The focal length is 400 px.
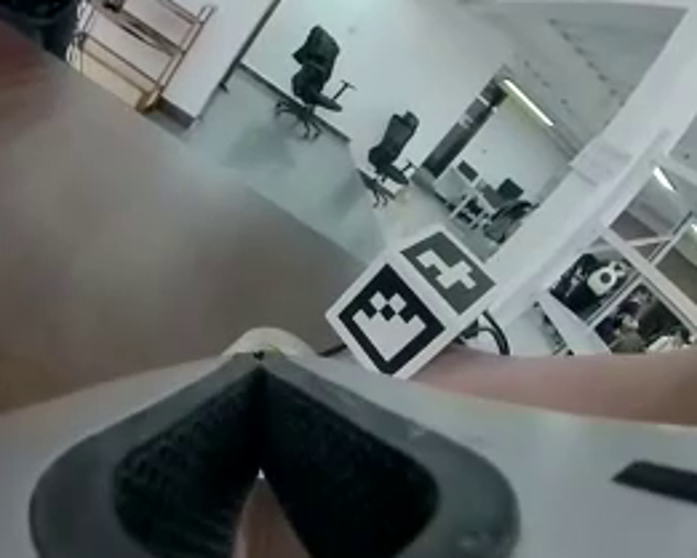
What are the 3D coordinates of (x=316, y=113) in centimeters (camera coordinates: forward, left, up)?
(537.0, 39.4, 231.9)

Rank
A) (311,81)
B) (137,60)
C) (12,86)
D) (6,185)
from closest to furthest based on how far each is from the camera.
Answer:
(6,185) → (12,86) → (137,60) → (311,81)

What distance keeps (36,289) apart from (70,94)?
1.177 feet

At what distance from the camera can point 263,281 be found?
20.35 inches

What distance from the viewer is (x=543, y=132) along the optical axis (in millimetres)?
6274

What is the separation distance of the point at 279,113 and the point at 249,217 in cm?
439.4

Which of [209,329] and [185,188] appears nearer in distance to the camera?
[209,329]

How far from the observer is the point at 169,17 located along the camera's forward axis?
1.95 metres

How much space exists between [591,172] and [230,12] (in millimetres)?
2314

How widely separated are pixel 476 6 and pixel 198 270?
18.603 ft

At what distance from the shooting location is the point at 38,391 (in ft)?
0.77

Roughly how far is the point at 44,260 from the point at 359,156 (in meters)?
5.90

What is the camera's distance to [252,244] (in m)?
0.56

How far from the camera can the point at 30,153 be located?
1.098 feet

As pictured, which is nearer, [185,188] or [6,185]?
[6,185]

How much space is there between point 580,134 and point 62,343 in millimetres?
7782

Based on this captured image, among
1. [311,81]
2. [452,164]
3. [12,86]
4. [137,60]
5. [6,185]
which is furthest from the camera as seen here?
[452,164]

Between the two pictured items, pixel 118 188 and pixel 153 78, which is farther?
pixel 153 78

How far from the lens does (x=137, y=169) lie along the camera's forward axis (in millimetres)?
465

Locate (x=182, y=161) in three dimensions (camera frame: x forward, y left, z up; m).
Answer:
(0.562, 0.252, 0.175)

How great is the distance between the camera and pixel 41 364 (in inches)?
9.62

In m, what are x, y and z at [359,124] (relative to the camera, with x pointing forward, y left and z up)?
(5.568, -0.214, 2.200)

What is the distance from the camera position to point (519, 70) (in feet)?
18.34
